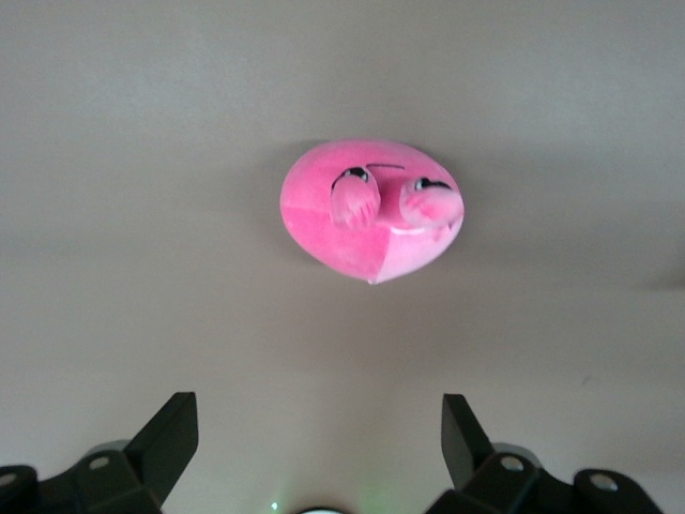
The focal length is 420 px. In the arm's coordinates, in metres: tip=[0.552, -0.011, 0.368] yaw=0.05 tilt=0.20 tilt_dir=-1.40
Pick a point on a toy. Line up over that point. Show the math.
Toy: pixel (371, 208)
Going straight down, the gripper lands at: (328, 250)
Error right in the image ≈ 0.037 m
Error up in the image ≈ 0.054 m
Image right, in the arm's axes = (cos(yaw), sin(yaw)) = (cos(0.05), sin(0.05)) = (0.999, 0.050)
Image up, in the arm's axes = (-sin(yaw), cos(yaw)) = (-0.050, 0.999)
Move = error right · image right + error up · image up = 0.037 · (0.999, 0.050) + 0.054 · (-0.050, 0.999) = (0.034, 0.056) m
New position = tip + move = (0.552, -0.011) + (0.034, 0.056) = (0.586, 0.045) m
Distance to move = √(0.034² + 0.056²) = 0.066 m
Lined up before moving (within 0.02 m)? 0.066 ≥ 0.02, so no
